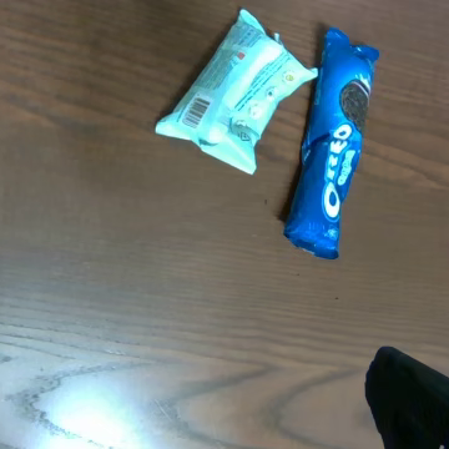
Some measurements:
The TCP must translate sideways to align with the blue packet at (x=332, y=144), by 132 mm to the right.
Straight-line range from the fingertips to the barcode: 247 mm.
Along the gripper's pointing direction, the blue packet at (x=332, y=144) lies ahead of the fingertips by 259 mm.
